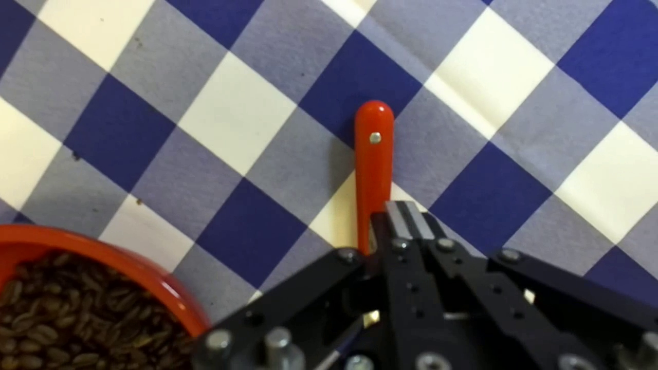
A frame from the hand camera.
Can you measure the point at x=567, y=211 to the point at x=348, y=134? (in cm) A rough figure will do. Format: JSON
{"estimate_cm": 11}
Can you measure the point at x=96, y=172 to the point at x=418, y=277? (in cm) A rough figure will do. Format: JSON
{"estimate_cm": 17}
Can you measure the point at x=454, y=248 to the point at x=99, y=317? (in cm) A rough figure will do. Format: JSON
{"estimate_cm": 16}
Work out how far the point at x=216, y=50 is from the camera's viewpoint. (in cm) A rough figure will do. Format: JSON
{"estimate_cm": 18}
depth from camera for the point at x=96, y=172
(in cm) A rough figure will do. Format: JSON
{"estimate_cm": 19}
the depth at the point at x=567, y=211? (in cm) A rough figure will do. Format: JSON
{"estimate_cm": 18}
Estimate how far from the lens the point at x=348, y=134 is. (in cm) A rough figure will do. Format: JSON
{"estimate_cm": 18}
